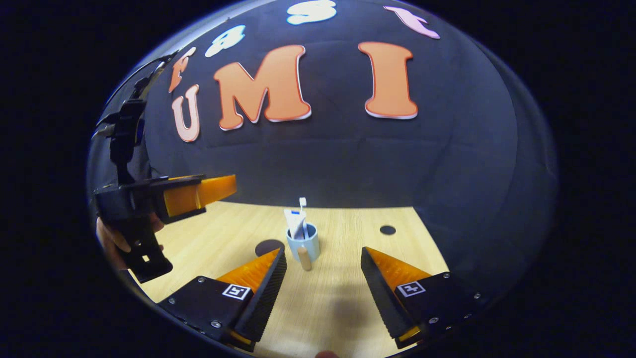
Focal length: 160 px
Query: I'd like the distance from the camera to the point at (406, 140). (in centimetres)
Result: 48.3 cm
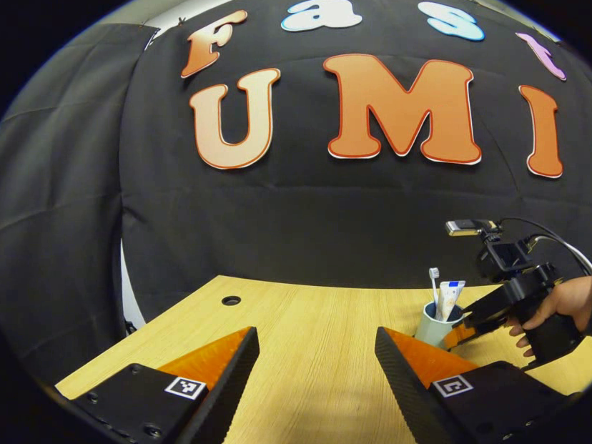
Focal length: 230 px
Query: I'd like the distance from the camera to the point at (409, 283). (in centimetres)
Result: 58.6 cm
